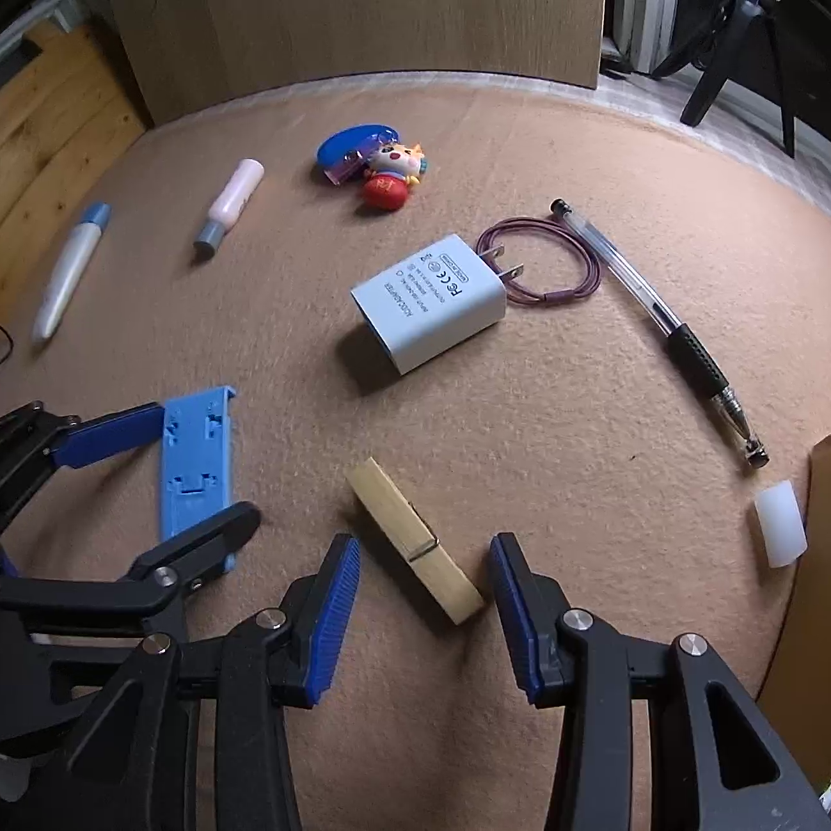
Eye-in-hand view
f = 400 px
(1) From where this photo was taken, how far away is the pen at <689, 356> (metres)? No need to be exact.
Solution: 0.13 metres
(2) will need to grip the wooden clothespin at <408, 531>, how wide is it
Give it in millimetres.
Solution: 13 millimetres
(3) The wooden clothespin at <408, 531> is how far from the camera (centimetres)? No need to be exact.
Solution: 12 centimetres
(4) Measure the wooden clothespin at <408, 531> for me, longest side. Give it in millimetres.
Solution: 61 millimetres
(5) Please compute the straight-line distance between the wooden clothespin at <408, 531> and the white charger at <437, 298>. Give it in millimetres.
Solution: 78 millimetres
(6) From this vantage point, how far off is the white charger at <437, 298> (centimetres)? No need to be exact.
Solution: 13 centimetres
